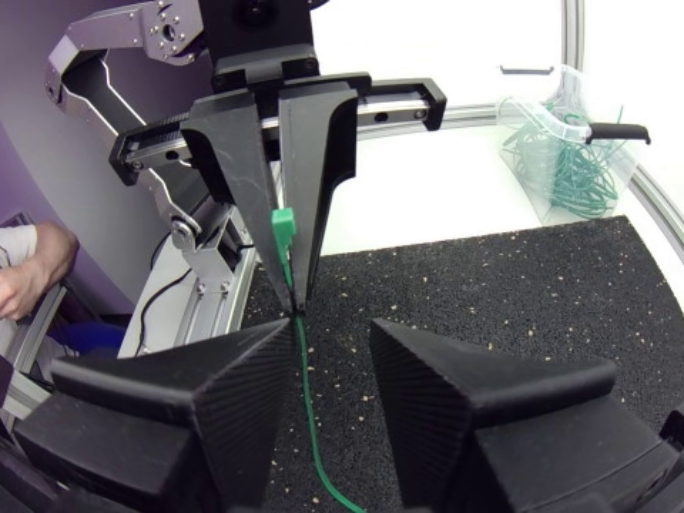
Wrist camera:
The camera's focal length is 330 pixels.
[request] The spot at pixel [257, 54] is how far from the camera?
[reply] 4.6 inches.
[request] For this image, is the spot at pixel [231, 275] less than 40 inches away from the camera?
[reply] Yes.
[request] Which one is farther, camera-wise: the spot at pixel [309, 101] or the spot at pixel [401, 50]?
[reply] The spot at pixel [401, 50].
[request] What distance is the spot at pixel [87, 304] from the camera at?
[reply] 51.2 inches.
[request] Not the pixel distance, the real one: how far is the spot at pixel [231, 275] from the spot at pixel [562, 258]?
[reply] 17.2 inches.
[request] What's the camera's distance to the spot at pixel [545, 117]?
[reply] 11.8 inches.
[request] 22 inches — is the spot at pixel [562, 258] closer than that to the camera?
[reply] Yes.
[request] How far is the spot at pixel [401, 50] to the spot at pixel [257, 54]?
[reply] 22.6 inches.
